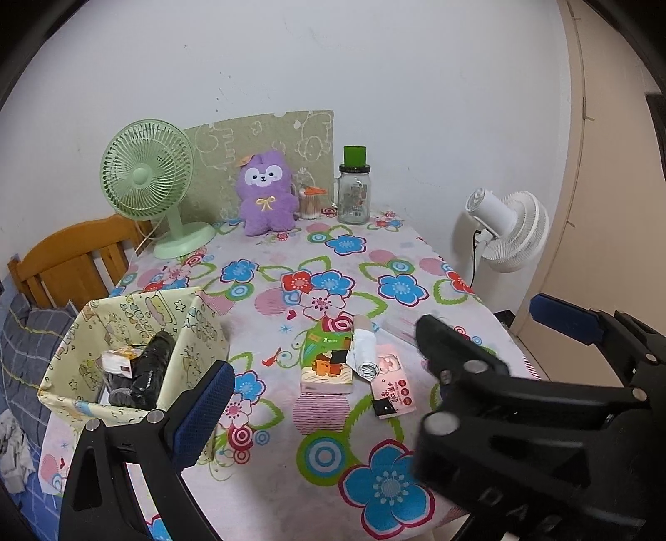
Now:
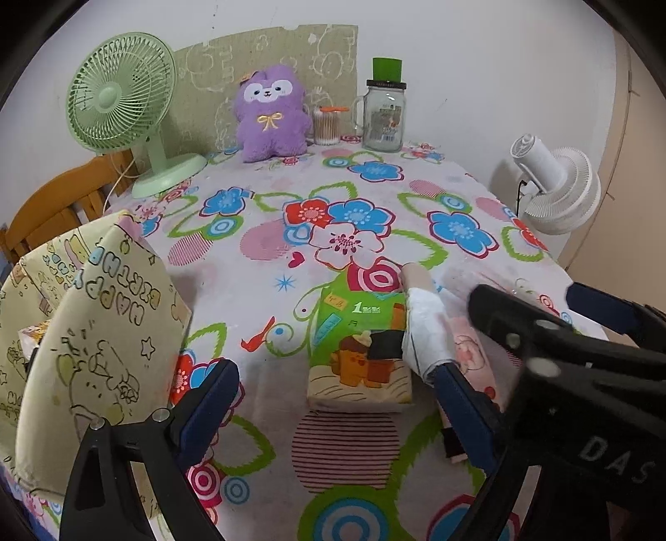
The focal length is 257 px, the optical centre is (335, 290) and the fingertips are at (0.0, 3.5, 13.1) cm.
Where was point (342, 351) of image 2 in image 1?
[317, 360]
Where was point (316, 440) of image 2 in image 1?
[305, 407]
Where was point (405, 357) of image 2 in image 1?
[348, 362]
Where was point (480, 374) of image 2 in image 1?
[396, 373]
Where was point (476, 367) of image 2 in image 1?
[394, 369]
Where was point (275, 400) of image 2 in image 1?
[283, 389]
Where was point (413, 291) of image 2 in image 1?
[357, 330]
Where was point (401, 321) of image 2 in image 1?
[347, 346]
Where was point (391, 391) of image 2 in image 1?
[341, 378]
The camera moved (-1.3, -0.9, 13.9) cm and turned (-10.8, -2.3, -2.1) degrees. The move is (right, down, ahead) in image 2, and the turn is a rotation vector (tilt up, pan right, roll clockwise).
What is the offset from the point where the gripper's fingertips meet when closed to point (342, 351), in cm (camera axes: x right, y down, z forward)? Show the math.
Same point in image 1: (317, 360)
Lens distortion: too large to triangulate
Depth by eye ≈ 12.9 cm
Right of the camera = (x − centre x) × depth ÷ focal length = (342 − 335) × 12.9 ÷ 257 = 0.4 cm
Down from the camera = (y − centre y) × depth ÷ focal length = (351 − 290) × 12.9 ÷ 257 = 3.1 cm
From the fingertips = (right, down, depth) − fingertips = (0.4, 3.1, 12.9) − (0.0, 3.5, 13.1) = (0.4, -0.4, -0.2) cm
Between the fingers? yes
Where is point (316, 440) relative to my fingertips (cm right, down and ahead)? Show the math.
Same point in image 1: (305, 407)
Lens distortion: noticeable, but triangulation still works here
With the camera's turn undone = (305, 407) rotated by (10.8, 2.3, 2.1) degrees = (314, 351)
Shift in y = 351 − 440 = -89 px
Pixels from centre = 351 − 290 = 61 px
Depth = (focal length × move down − pixels from centre × move ahead) ÷ shift = (257 × (-0.9) − 61 × 13.9) ÷ (-89) = (-231.3 − 847.9) ÷ (-89) = -1079.2 ÷ (-89) = 12.1 cm
Right of the camera ≈ -1.0 cm
Down from the camera ≈ 8.0 cm
From the fingertips = (right, down, depth) − fingertips = (-1.0, 8.0, 12.1) − (0.0, 3.5, 13.1) = (-1.0, 4.5, -1.0) cm
Between the fingers? no
